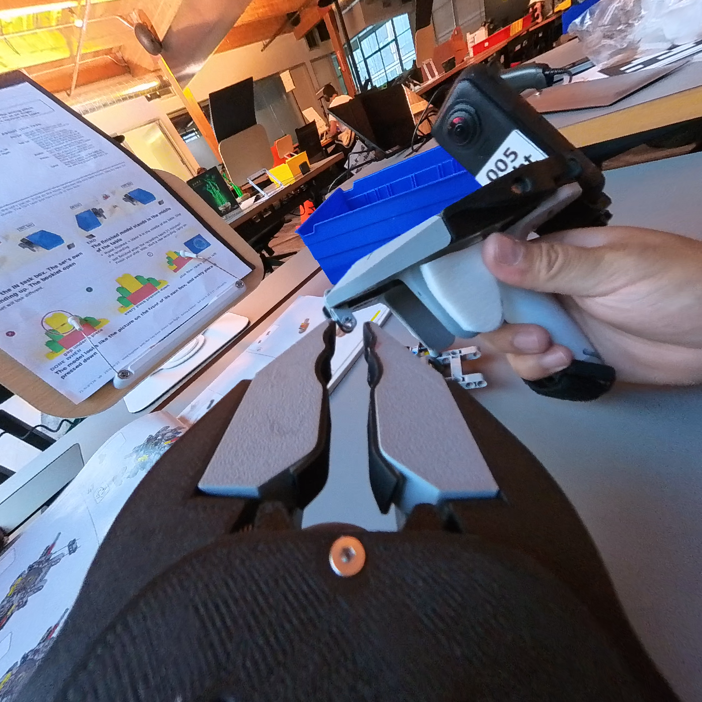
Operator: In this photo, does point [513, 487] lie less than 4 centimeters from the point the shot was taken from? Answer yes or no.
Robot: No.
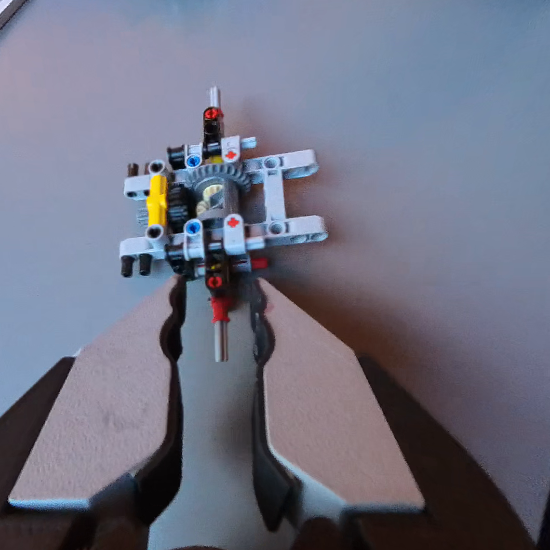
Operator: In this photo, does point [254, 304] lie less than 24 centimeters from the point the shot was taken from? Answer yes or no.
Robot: Yes.
